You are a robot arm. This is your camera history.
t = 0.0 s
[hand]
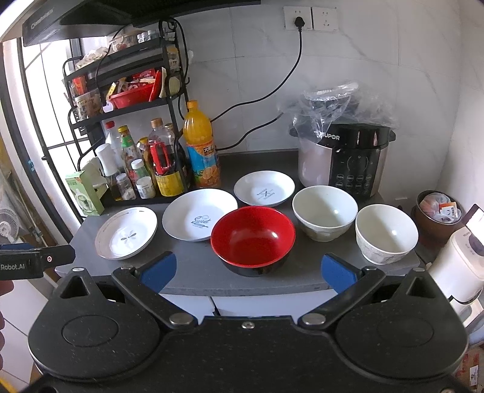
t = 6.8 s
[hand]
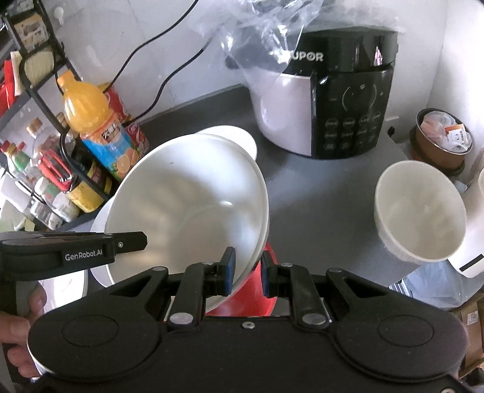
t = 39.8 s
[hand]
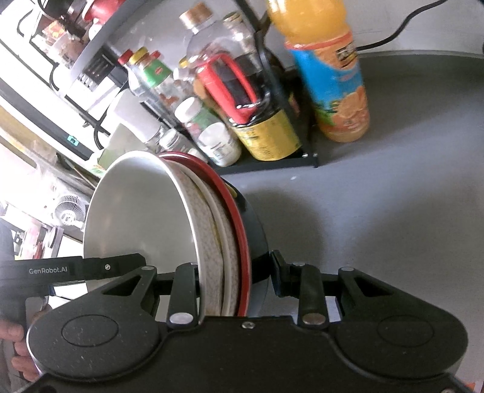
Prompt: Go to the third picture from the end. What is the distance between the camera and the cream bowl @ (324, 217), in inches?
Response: Around 22.1 inches.

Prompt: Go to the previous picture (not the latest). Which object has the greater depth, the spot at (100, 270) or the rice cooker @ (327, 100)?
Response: My answer is the spot at (100, 270).

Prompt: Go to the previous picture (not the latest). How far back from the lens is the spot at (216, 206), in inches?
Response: Its depth is about 8.2 inches.

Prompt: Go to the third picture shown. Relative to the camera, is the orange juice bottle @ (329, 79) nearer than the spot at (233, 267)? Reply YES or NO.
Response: NO

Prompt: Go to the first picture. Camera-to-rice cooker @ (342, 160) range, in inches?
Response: 19.9 inches, roughly.

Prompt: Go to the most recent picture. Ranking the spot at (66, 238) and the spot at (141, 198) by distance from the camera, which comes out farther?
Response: It's the spot at (66, 238).

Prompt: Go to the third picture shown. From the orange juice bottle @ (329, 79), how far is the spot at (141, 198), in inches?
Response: I'd say 9.3 inches.

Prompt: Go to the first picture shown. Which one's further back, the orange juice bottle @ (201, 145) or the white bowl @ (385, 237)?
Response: The farther one is the orange juice bottle.

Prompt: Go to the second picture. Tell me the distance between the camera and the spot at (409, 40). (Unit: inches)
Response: Depth: 18.1 inches.

